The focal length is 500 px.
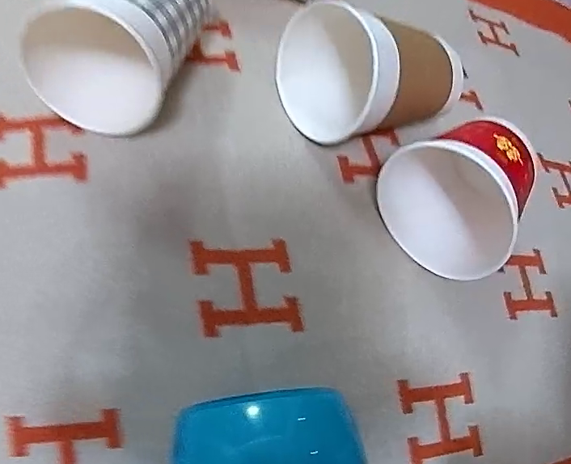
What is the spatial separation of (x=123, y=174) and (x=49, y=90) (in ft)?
0.193

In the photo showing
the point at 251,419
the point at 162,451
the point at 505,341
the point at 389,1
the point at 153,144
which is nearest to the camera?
the point at 251,419

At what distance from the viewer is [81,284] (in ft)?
0.654

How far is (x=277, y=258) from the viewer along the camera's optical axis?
23.3 cm

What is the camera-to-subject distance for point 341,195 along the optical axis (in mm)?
261

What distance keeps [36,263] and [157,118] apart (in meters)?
0.096

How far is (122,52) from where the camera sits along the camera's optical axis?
8.13 inches

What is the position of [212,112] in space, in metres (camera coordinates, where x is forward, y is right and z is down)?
(0.258, -0.037, -0.064)

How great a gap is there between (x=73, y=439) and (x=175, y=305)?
0.071 metres

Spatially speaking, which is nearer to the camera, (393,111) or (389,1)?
(393,111)

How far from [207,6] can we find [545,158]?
0.261 metres

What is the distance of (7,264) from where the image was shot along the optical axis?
0.631 feet

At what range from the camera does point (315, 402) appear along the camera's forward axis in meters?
0.161

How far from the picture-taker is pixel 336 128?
0.255 metres

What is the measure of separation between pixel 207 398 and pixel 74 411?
0.183 feet

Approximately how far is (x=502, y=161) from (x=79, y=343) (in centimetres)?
20.6

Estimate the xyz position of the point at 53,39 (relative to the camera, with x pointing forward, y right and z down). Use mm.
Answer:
(196, -98, -93)

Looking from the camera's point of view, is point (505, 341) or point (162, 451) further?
point (505, 341)

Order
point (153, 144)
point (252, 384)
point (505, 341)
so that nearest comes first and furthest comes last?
point (252, 384)
point (153, 144)
point (505, 341)

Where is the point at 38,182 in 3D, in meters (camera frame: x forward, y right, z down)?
(0.213, -0.113, -0.028)

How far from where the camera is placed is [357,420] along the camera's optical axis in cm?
21.3

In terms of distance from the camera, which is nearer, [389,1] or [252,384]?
[252,384]

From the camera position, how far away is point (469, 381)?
9.51 inches
